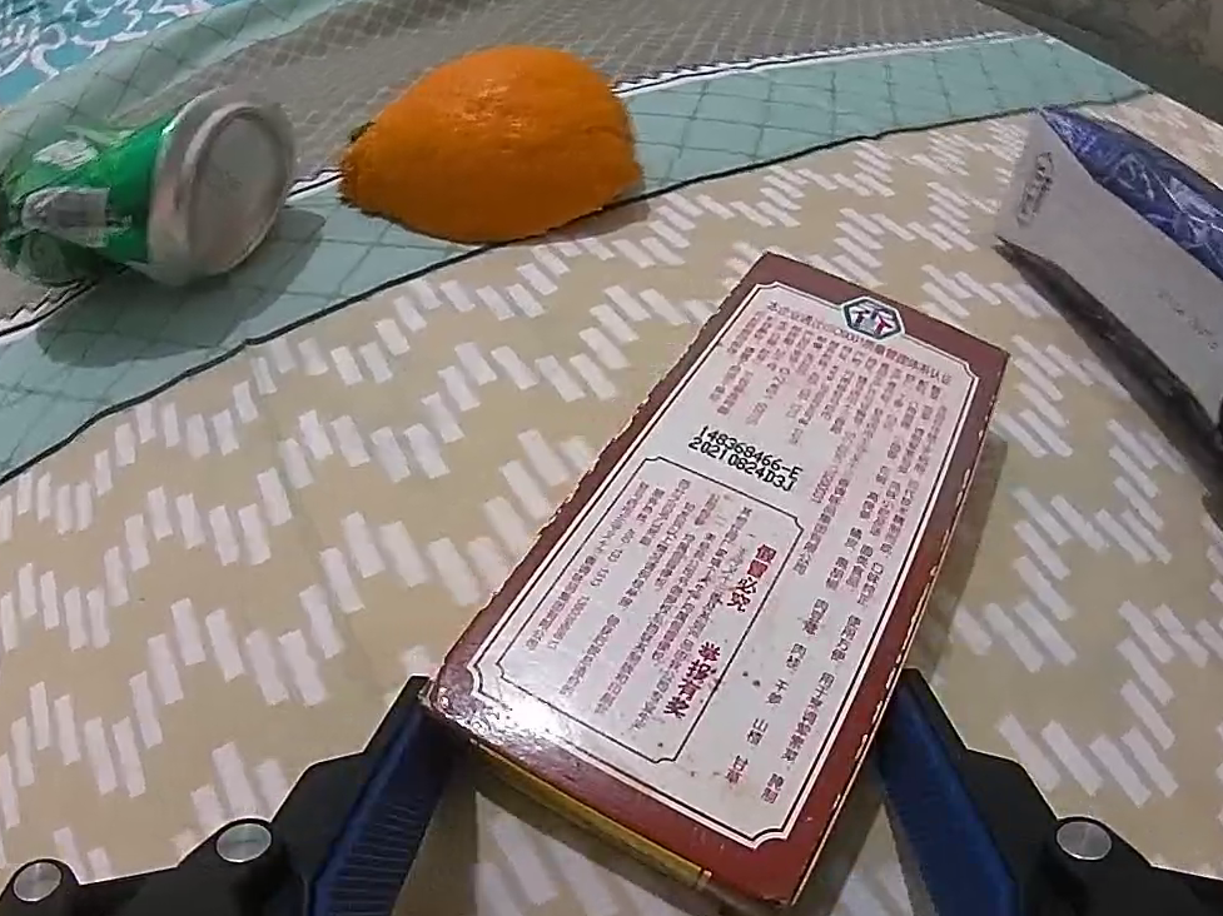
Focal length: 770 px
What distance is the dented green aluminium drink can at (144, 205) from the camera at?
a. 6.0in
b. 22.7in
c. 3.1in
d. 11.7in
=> a. 6.0in
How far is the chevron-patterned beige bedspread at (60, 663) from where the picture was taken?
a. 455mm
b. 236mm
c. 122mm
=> c. 122mm
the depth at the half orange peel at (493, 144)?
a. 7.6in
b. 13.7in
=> a. 7.6in
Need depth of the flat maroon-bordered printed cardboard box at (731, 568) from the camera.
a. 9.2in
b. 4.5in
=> b. 4.5in
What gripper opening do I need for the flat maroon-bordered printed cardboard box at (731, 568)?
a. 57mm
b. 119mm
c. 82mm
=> a. 57mm
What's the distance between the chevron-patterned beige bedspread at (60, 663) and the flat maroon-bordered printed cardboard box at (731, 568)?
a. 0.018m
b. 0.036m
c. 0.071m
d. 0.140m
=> d. 0.140m
